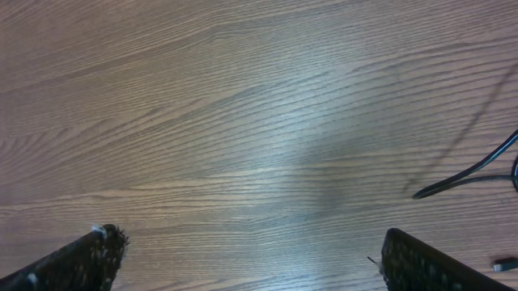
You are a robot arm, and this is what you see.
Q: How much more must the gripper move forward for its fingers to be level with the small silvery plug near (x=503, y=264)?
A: approximately 16.2 centimetres
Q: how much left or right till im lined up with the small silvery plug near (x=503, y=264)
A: right by 30.4 centimetres
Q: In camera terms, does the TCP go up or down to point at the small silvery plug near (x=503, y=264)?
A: down
